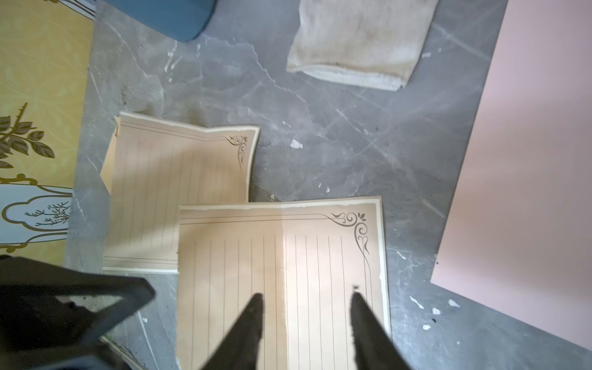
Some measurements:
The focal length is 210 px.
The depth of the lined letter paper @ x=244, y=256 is 23.7 centimeters.
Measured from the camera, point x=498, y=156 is 14.7 centimeters away.
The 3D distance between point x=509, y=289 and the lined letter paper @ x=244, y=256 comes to 22.7 centimeters.
